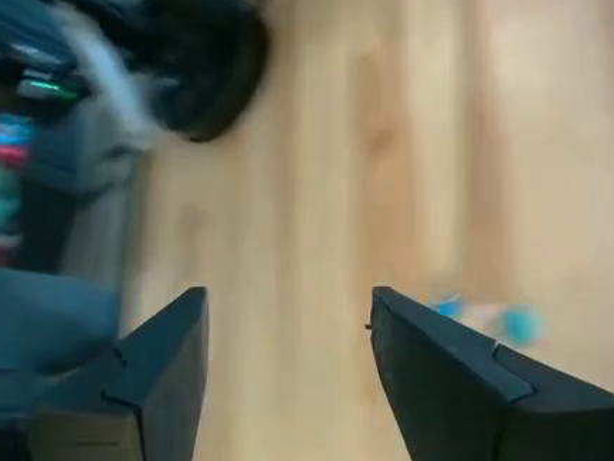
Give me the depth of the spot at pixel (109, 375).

~2.4 inches

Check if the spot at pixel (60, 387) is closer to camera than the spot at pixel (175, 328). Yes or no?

Yes

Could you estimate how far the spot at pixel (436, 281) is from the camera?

~10.1 inches

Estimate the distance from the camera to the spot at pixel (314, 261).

~12.2 inches

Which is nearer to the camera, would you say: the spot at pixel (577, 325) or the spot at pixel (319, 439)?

The spot at pixel (577, 325)

